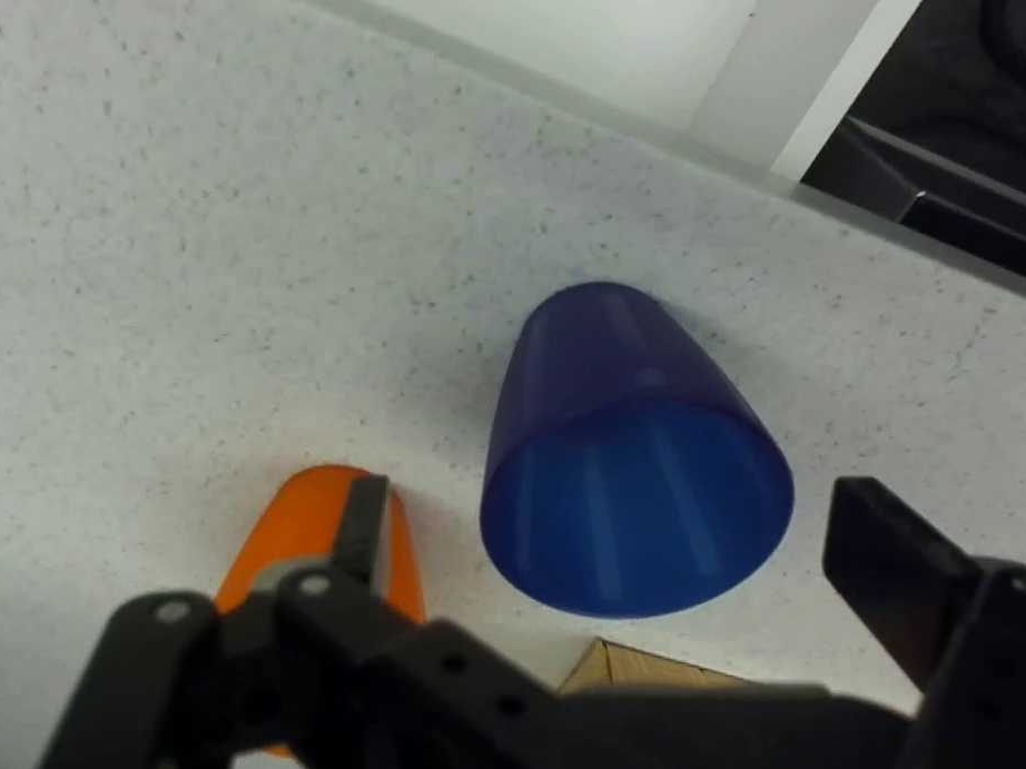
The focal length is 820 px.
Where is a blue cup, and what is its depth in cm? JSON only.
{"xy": [635, 499], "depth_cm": 22.9}
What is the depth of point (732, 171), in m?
0.237
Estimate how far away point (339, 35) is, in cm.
20.9
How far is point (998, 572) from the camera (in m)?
0.119
